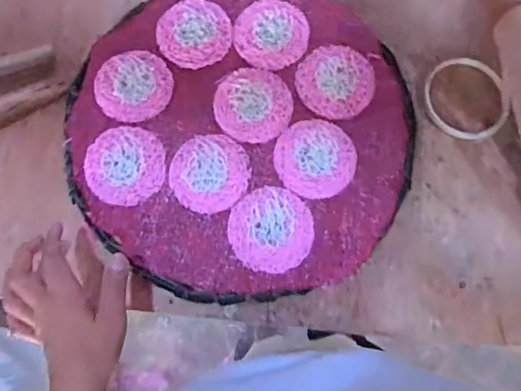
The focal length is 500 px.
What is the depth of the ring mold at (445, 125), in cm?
53.5
